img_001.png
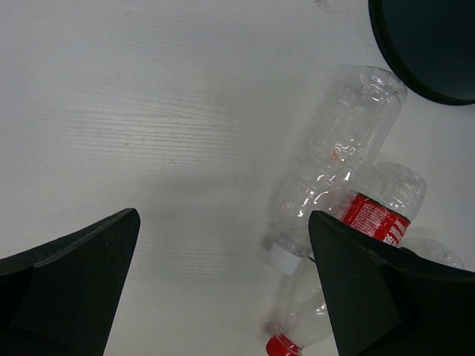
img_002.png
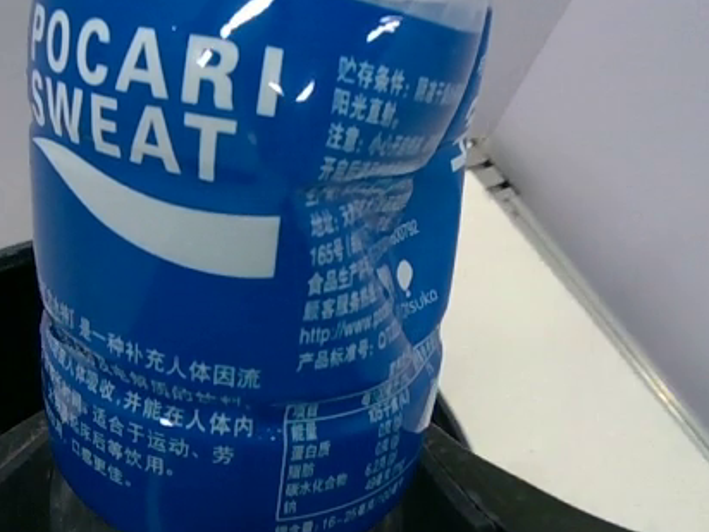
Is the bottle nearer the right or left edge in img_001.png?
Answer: right
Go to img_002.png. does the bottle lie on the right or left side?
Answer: left
